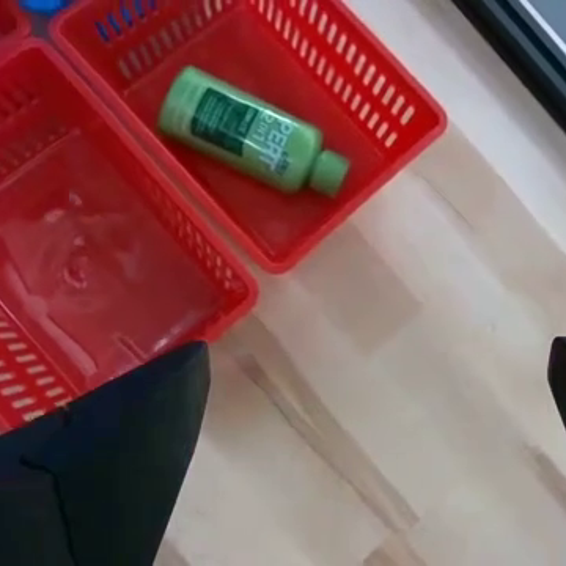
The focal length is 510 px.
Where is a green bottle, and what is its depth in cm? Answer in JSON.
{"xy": [214, 117], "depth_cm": 25.3}
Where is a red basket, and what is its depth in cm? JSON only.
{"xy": [291, 49], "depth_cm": 28.8}
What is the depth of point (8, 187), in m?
0.26
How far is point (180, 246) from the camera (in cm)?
26.5
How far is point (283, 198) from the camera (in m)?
0.28
